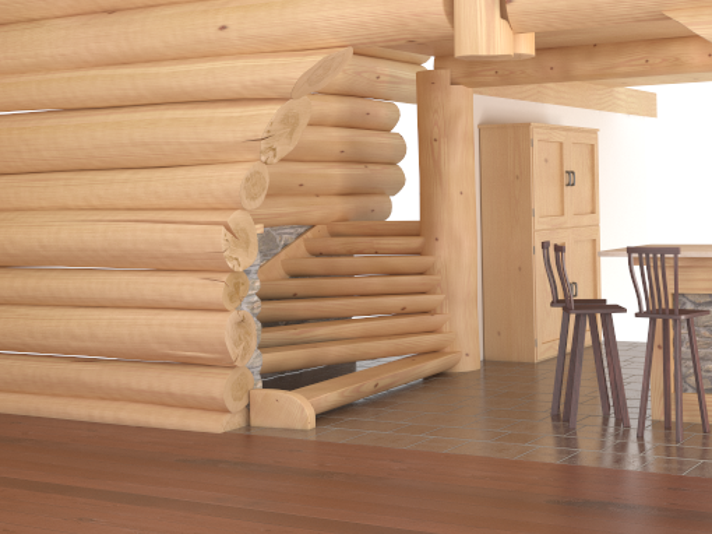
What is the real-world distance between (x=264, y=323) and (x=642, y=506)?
5663 millimetres

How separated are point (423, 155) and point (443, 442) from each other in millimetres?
4068

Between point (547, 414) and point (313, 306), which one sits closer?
point (547, 414)

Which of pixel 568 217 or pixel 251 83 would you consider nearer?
pixel 251 83

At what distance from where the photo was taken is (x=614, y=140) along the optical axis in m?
15.8

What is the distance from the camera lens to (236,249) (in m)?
9.22

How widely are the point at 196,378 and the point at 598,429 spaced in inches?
118

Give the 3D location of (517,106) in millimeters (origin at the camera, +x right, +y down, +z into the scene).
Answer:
(1758, -1742, 13351)

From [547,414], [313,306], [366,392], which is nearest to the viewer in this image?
[547,414]

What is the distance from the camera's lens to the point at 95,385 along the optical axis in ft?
32.5

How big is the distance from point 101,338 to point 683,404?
4.46m

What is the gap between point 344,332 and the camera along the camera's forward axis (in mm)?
11149

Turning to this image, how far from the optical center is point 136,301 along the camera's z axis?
9641 millimetres

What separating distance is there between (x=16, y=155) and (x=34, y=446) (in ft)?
8.65

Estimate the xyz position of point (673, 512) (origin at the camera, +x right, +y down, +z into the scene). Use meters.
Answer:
(1.68, 1.30, 6.55)

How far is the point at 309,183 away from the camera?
12097mm

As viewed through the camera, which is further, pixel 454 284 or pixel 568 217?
pixel 568 217

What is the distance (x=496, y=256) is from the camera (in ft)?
41.2

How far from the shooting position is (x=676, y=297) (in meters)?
8.30

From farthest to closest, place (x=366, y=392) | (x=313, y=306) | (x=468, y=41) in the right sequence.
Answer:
(x=313, y=306) → (x=366, y=392) → (x=468, y=41)

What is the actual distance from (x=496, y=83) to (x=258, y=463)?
501 cm

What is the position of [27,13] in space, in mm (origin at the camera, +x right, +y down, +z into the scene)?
(-2677, -2072, 10203)

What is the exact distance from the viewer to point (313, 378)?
11.8 meters
